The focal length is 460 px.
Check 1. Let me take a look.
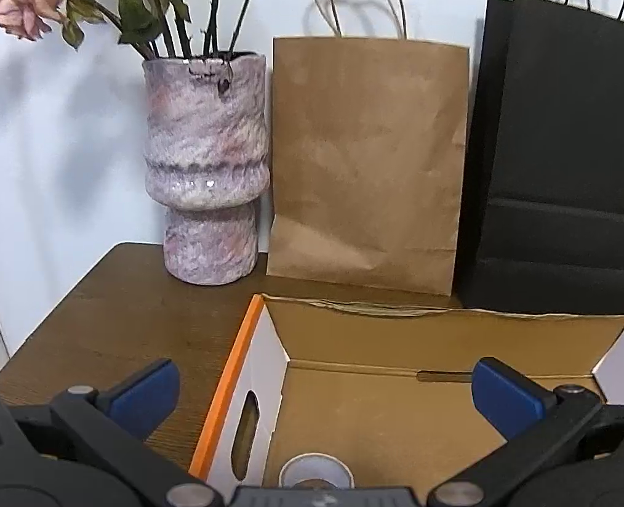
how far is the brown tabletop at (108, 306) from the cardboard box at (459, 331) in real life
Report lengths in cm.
34.2
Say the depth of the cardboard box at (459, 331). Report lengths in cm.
34.9
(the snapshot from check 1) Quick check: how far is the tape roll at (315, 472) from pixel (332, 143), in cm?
31.7
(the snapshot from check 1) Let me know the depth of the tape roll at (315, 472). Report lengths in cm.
26.5
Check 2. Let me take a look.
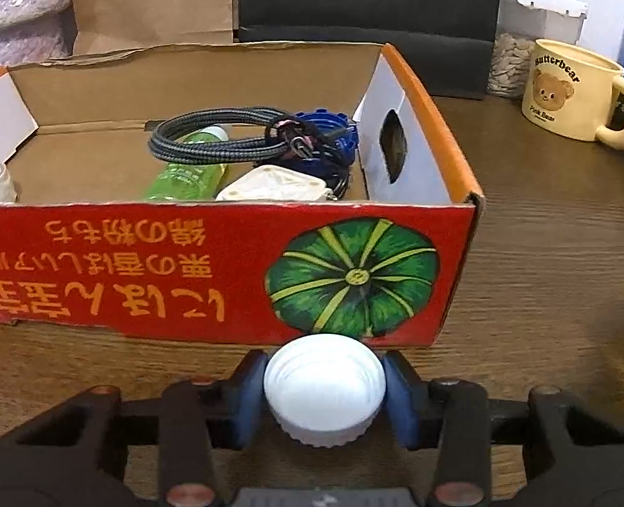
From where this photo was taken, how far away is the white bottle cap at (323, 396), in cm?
12.5
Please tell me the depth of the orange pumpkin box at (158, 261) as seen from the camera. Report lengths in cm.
15.0
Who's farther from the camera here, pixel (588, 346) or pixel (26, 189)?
pixel (26, 189)
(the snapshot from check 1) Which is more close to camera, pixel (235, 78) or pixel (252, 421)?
pixel (252, 421)
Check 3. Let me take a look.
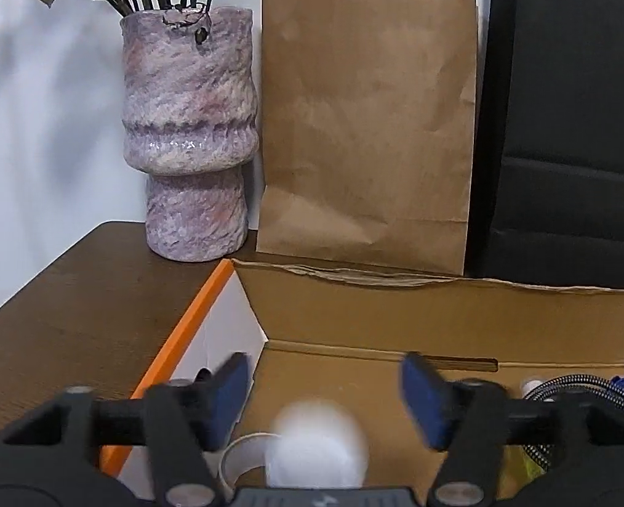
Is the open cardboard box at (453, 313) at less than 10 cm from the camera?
no
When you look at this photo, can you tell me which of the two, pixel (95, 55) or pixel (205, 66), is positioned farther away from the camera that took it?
pixel (95, 55)
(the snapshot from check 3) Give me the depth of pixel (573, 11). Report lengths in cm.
29.0
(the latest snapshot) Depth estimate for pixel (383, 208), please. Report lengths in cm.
42.0
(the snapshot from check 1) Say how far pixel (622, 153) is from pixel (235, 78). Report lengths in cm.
38.3
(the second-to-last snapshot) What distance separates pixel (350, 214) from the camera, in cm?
13.8
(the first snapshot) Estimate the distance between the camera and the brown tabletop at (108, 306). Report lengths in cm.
44.4
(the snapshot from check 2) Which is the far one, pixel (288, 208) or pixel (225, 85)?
pixel (225, 85)
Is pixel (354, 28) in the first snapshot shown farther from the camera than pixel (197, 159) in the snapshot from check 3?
yes
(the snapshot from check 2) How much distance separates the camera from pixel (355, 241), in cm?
14.4
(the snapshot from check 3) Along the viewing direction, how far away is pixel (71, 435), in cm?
7.4
